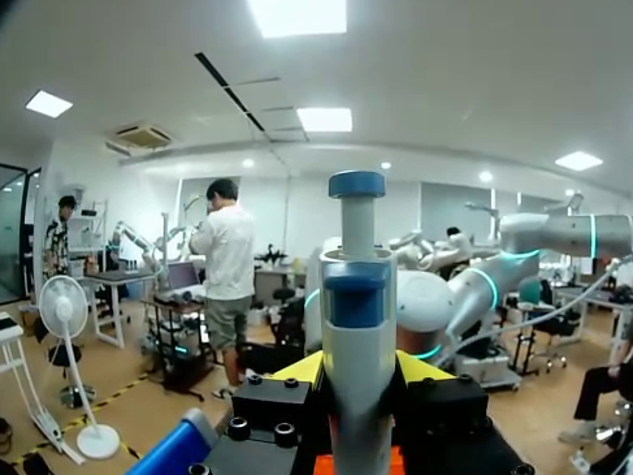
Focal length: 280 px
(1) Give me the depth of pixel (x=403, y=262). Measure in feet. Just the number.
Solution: 5.8
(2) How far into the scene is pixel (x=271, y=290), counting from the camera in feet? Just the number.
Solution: 13.6
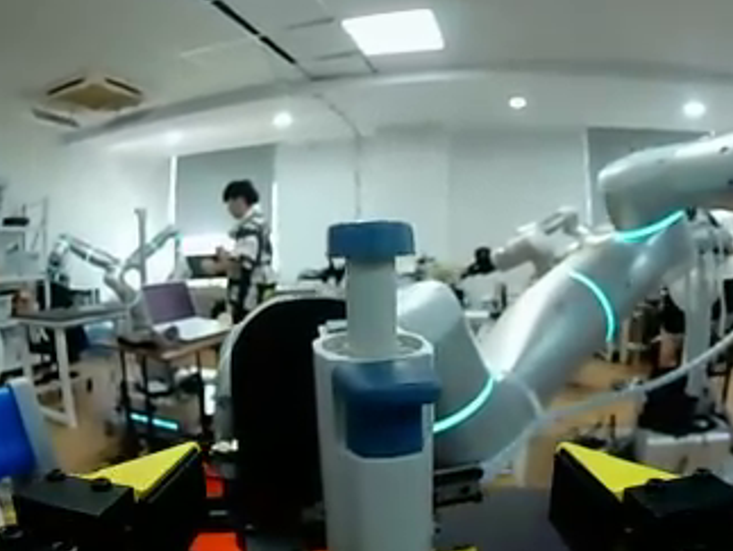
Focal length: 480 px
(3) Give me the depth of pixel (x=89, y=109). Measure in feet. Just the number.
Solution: 13.1
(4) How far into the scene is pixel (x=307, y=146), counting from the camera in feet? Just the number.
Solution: 18.4
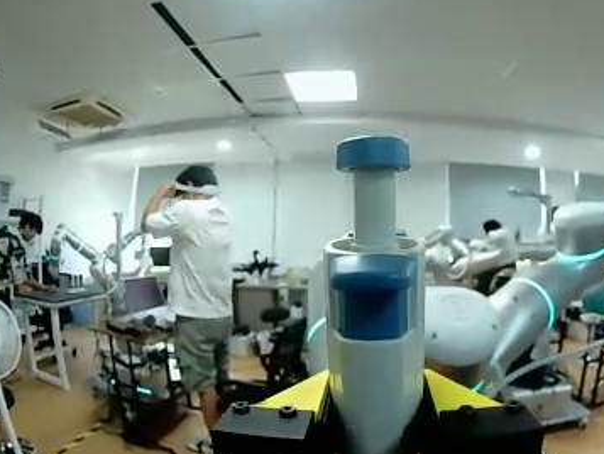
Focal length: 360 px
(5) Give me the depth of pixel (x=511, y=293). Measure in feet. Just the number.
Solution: 1.5
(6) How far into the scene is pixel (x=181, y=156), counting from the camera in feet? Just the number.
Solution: 17.3
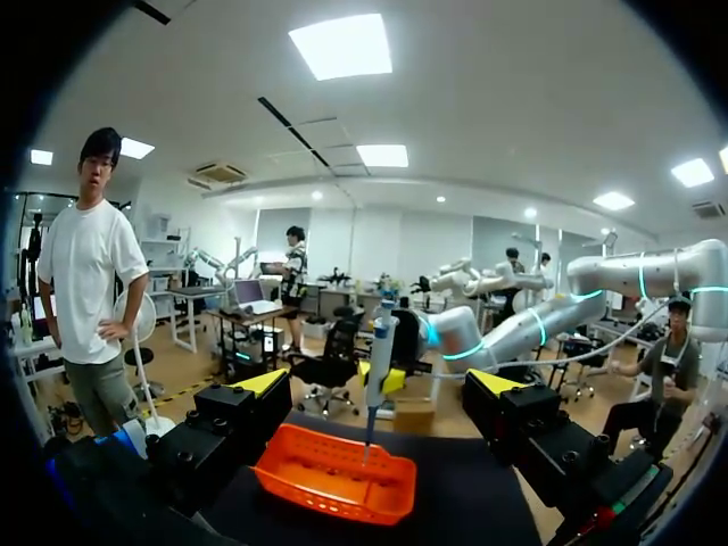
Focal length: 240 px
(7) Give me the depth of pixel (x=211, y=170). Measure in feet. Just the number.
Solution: 9.3
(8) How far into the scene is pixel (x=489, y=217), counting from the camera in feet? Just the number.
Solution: 15.8
